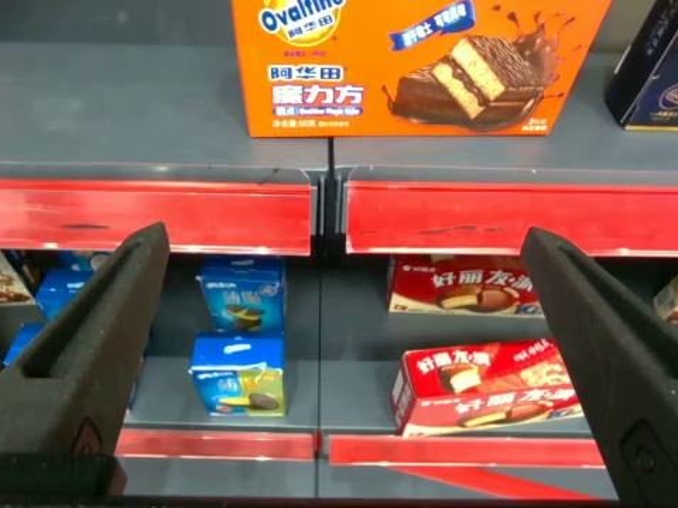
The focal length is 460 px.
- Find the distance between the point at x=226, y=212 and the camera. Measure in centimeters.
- Maybe 24.8 cm.
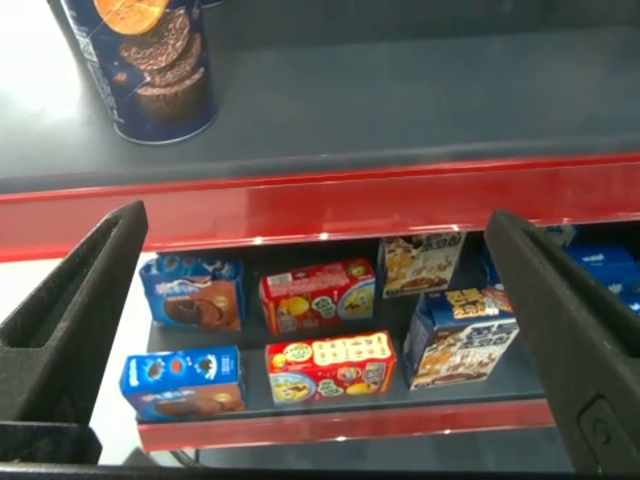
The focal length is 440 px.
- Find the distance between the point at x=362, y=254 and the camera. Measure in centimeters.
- Maybe 59.9 cm.
